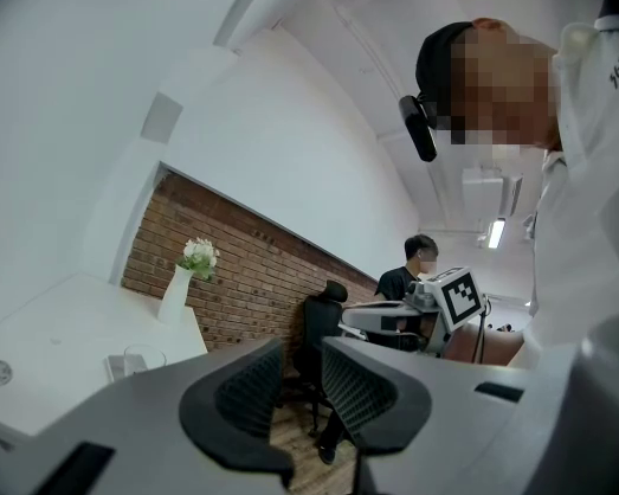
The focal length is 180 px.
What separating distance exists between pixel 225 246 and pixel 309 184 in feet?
2.633

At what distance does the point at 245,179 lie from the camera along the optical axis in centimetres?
103.3

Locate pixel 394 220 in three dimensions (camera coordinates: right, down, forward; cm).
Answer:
(131.7, -41.8, 262.4)

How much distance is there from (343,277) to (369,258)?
437 millimetres

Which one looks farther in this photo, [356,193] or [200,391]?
[356,193]

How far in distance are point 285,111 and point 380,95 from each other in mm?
1273

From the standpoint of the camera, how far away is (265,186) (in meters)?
1.137

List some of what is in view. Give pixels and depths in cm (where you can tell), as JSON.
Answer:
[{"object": "black office chair", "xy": [324, 314], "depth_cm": 170.3}, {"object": "seated person", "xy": [410, 270]}, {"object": "cup", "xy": [135, 361]}]

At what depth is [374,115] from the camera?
73.13 inches

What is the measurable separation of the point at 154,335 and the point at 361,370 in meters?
0.710

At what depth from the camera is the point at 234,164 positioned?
0.970 m

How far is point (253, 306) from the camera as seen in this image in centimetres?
131.7

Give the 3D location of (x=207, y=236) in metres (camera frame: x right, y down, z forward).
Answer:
(-0.650, -0.076, 1.045)

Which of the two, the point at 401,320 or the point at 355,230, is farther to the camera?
the point at 355,230

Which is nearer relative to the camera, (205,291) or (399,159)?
(205,291)

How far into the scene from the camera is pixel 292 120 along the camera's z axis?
1.212 m

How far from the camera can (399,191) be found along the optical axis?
8.821ft

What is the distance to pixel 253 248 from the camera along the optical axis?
4.171 feet
